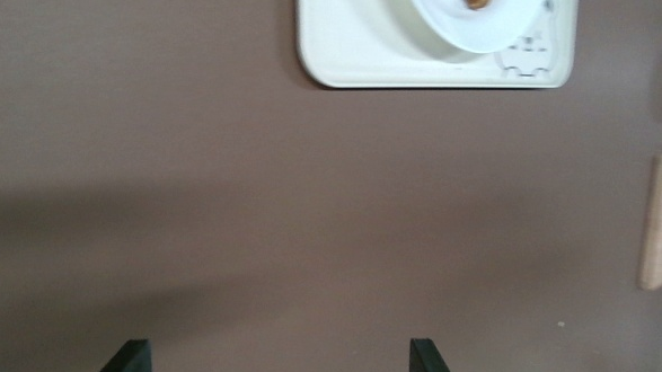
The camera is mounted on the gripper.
So how far away from us is the white plate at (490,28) in this picture? Answer in inches. Tell me briefly.
Answer:
Close to 17.0 in.
What left/right and up/down correction puts the white plate dead ahead of the jaws? Answer in inches. Answer in a sentence.
Answer:
I'd say 7.5 in right and 7.5 in up.
